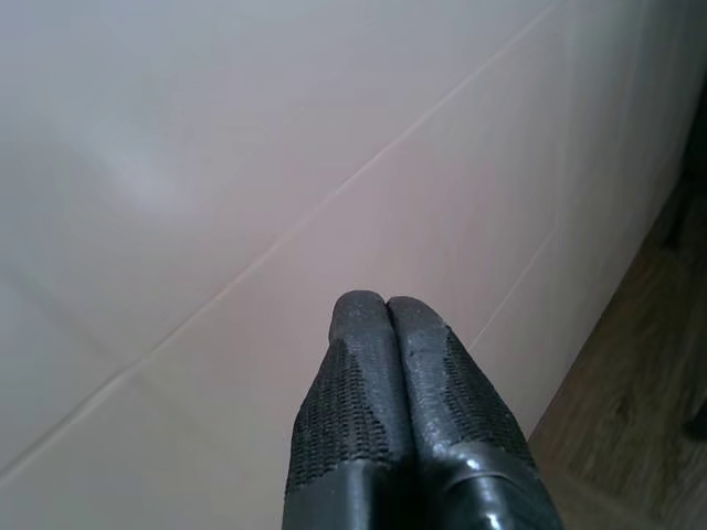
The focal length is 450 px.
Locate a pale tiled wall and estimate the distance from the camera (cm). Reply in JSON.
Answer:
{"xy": [277, 166], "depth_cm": 18.5}

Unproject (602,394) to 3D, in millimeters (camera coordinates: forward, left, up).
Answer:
(780, -432, -230)

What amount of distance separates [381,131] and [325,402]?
0.610 feet

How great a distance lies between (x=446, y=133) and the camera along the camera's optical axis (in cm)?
27.1

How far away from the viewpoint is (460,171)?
299 millimetres

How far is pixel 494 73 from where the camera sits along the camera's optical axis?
0.29 metres

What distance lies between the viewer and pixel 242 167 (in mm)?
172

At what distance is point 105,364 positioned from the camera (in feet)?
0.53

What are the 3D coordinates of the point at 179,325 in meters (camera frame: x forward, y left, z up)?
(0.177, 0.070, -0.025)

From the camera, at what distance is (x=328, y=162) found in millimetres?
205

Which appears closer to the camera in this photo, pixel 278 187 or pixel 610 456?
pixel 278 187

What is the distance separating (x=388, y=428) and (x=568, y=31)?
1.305 ft

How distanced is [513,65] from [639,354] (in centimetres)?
72.4

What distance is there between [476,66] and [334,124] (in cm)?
12.3

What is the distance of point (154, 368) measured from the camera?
176 mm

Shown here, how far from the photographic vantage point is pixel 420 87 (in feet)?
0.78

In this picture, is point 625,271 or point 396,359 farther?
point 625,271

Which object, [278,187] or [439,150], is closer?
[278,187]
